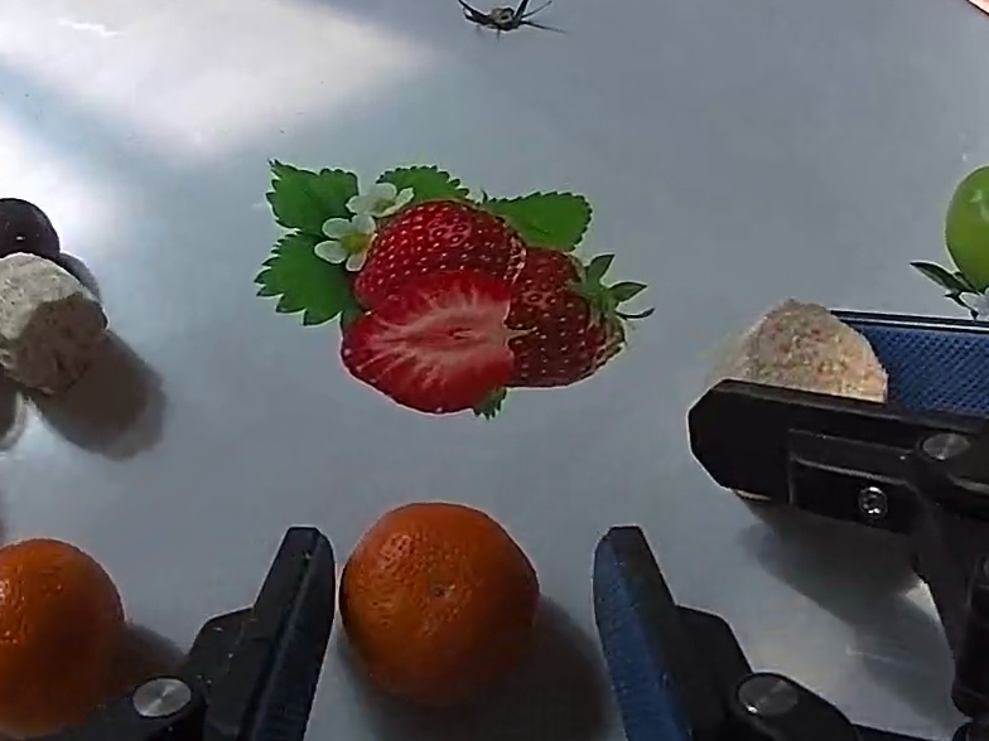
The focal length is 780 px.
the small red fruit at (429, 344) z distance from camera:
0.162 meters
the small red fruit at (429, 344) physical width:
0.035 meters
